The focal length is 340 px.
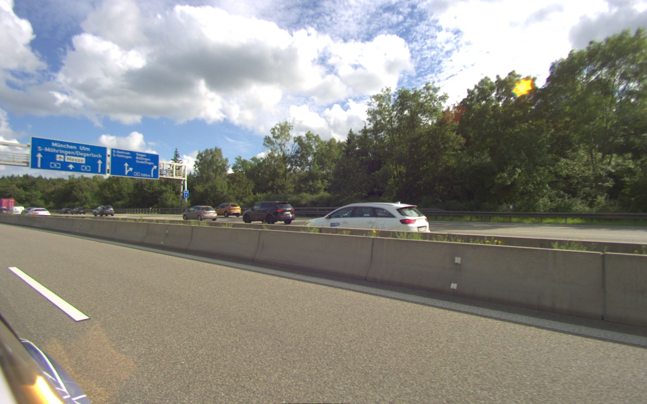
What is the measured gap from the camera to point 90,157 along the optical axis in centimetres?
4912

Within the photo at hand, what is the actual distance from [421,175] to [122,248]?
3153cm

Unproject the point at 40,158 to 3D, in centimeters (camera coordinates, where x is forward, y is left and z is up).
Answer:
(4463, 3689, 549)

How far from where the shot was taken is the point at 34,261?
376 inches

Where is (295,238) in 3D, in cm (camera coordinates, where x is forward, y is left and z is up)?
(798, 55, -86)

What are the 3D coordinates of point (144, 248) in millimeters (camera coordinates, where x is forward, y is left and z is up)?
(12202, 6327, -1674)

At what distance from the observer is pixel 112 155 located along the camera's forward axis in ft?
168

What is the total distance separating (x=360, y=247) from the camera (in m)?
6.73

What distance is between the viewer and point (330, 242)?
7.30m

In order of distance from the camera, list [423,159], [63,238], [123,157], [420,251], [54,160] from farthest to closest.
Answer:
[123,157] → [54,160] → [423,159] → [63,238] → [420,251]

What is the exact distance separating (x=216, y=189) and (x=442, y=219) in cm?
5446

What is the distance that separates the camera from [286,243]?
8.14 metres

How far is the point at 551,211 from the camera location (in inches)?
1016

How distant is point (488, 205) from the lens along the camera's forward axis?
29236 millimetres

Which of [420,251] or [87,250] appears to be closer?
[420,251]

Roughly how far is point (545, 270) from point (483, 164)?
2554 centimetres

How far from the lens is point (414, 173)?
37.7m

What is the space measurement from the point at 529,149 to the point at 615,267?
25.7 m

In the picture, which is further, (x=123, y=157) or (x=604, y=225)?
(x=123, y=157)

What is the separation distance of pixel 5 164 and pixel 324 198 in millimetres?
40213

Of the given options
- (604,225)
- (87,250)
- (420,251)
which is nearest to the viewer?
(420,251)

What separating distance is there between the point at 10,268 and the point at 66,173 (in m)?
47.6

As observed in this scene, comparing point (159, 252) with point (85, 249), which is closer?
point (159, 252)
